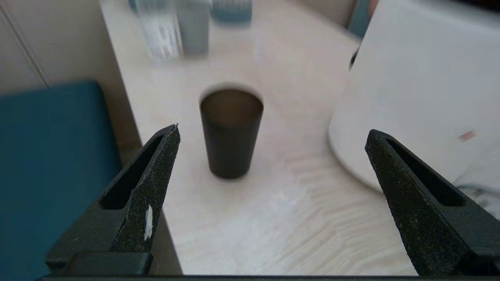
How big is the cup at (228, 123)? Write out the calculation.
Actual size ≈ 12.1 cm
Edges: (216, 175), (236, 89)
Apparent size = √((236 - 216)² + (175 - 89)²) = 88 px
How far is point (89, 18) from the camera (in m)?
0.917
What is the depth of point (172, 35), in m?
0.545
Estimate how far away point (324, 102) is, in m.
0.517
